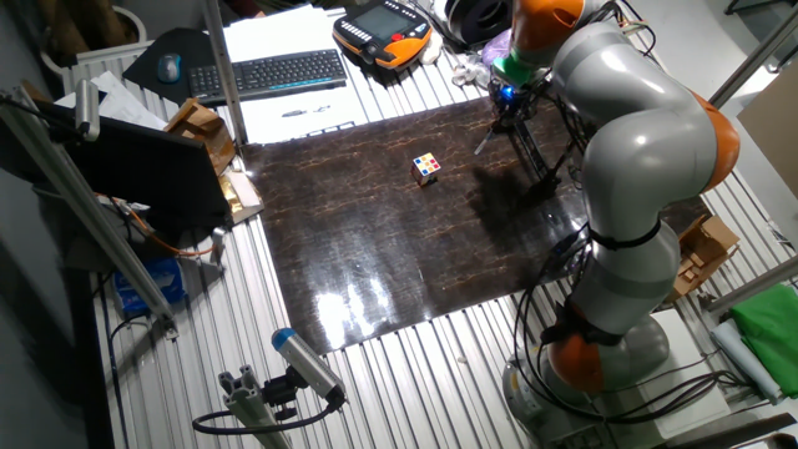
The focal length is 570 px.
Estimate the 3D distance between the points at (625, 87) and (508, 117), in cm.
51.2
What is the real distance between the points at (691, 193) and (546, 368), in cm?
39.3
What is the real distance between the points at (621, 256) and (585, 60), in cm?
30.8
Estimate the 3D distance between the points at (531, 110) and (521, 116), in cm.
2.9
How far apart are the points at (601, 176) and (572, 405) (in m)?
0.56
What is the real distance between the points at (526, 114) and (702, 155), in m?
0.57
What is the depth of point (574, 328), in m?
0.95
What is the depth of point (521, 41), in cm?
108.2
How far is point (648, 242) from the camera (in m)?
0.82
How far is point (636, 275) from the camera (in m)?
0.86
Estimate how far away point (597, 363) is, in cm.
93.9
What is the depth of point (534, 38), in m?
1.05
